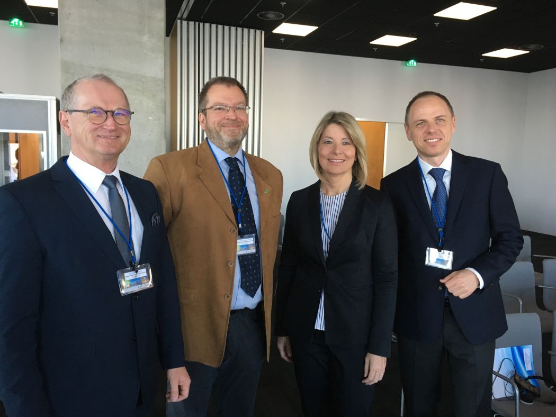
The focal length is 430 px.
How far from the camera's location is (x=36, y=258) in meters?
1.25

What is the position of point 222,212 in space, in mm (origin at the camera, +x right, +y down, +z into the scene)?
(-247, 20, 1927)

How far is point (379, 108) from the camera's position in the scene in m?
10.4

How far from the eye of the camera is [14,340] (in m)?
1.22

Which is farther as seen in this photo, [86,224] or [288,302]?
[288,302]

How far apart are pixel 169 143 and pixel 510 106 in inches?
352

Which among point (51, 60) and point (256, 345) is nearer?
point (256, 345)

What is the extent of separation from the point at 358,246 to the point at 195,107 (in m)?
6.47

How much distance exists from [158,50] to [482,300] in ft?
12.3

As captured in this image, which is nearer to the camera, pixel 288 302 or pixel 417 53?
pixel 288 302

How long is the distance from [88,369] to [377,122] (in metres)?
9.91

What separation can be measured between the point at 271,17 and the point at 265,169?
5.70 meters

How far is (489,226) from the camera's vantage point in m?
2.10

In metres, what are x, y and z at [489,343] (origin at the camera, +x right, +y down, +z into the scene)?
(0.99, 0.63, 2.03)

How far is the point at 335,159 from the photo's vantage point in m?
2.05

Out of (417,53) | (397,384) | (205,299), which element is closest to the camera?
(205,299)

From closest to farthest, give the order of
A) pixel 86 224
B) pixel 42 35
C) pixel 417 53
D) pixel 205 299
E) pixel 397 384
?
pixel 86 224 → pixel 205 299 → pixel 397 384 → pixel 42 35 → pixel 417 53

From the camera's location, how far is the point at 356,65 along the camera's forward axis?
1011cm

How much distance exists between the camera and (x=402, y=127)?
419 inches

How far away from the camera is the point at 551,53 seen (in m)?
9.28

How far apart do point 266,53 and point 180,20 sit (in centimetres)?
237

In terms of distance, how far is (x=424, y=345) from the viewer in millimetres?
2062

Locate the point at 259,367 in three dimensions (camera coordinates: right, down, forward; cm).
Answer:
(-9, 78, 211)
